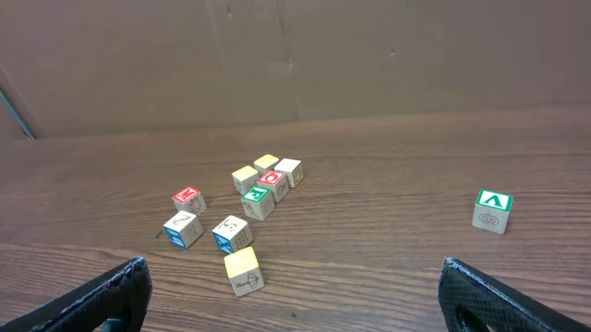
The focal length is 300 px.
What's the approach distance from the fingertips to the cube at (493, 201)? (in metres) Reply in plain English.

The gripper's remaining advance to be level with the cube at (493, 201) is 0.190 m.

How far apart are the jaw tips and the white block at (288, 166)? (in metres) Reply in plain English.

The distance from the fingertips to the white block at (288, 166) is 0.339 m.

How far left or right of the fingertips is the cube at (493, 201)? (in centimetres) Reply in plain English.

To line the gripper up with the cube at (493, 201), it needs to move 20.3 cm to the right.

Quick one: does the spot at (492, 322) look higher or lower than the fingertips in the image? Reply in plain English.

In the image, the spot at (492, 322) appears lower than the fingertips.

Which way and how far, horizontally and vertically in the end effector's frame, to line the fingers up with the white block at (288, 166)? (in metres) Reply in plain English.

To line the gripper up with the white block at (288, 166) in its own frame, it should move 0.008 m to the left and 0.111 m down.

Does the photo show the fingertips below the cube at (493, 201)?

Yes.

